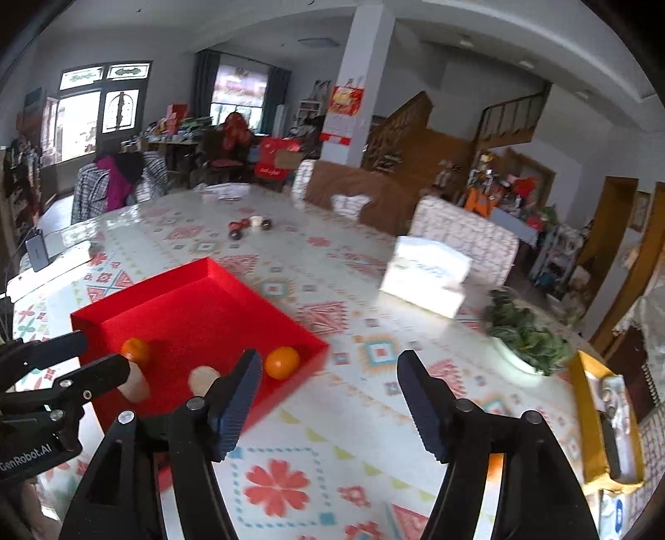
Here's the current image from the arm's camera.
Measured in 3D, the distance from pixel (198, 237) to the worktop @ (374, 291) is 36 cm.
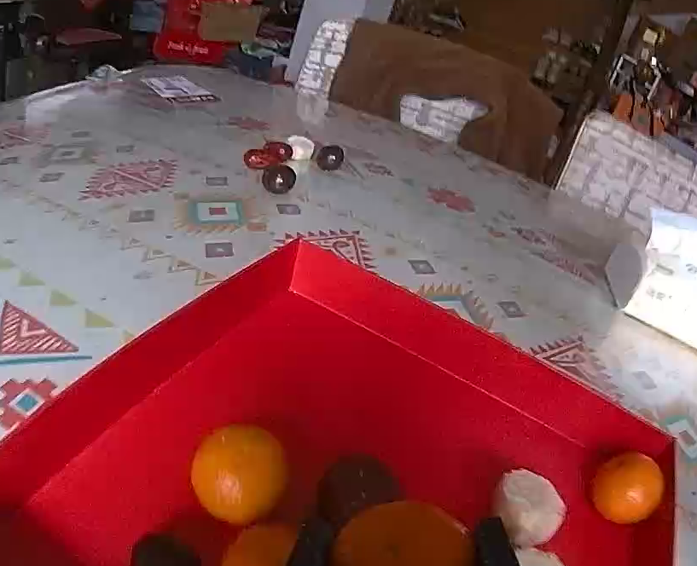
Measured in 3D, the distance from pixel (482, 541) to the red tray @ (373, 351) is 18 cm.
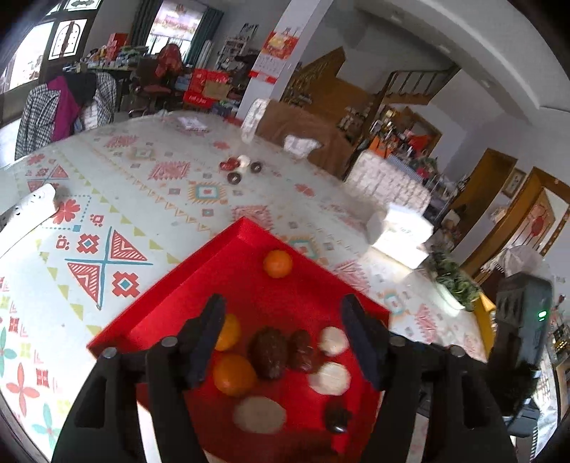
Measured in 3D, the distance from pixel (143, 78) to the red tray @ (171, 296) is 339 cm.
